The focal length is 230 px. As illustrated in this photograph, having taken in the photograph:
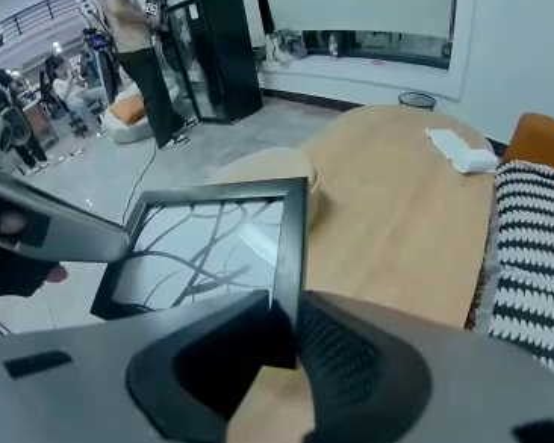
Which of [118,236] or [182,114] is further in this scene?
[182,114]

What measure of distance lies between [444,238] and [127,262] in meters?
0.450

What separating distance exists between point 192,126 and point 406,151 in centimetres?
198.5

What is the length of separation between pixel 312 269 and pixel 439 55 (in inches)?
71.53

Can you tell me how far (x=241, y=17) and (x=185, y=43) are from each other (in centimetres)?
52.7

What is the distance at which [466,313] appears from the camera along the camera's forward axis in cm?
26.9

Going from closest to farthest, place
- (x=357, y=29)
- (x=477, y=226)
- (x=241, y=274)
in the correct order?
(x=241, y=274) < (x=477, y=226) < (x=357, y=29)

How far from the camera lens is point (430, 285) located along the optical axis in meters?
0.311

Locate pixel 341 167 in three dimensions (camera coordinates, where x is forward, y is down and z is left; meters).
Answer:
(0.523, -0.129, -0.156)

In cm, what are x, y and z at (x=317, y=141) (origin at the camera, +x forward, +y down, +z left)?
(61.4, -22.8, -11.5)

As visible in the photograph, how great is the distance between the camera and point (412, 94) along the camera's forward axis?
1131 millimetres

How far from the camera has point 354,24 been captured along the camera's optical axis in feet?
4.014

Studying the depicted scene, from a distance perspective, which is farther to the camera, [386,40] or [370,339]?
[386,40]

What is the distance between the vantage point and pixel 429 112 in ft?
2.080

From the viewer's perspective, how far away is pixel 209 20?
3.891 feet

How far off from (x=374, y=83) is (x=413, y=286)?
151.2cm

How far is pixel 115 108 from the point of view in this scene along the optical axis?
192.7 cm

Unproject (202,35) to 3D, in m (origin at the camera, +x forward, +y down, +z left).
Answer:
(1.285, -1.341, 0.571)

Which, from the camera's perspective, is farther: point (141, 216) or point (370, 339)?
point (141, 216)

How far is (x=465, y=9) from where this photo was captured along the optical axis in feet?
2.047

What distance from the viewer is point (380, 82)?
1.270 meters

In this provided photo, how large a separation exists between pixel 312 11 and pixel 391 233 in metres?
1.978

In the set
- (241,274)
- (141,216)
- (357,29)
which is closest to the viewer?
(241,274)
